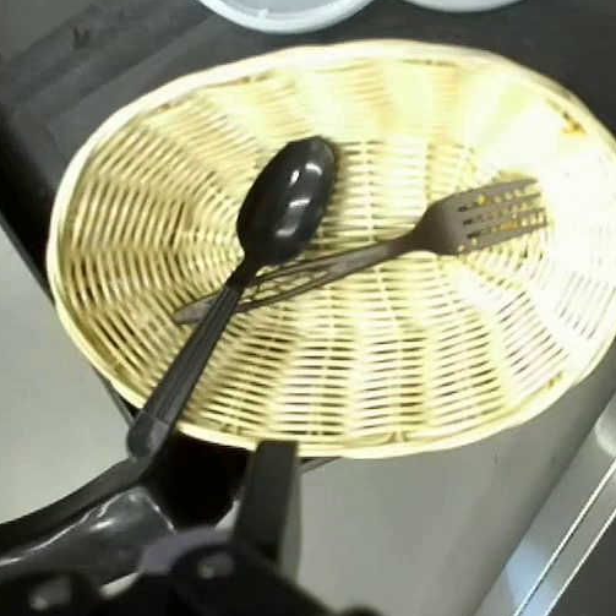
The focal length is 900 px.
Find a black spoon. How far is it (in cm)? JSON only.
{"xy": [282, 208], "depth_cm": 39.3}
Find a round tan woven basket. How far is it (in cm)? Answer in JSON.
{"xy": [418, 355], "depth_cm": 40.6}
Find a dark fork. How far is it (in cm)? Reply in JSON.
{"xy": [489, 214], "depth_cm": 38.3}
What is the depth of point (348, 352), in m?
0.416
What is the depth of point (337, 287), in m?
0.412
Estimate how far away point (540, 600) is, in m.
1.088
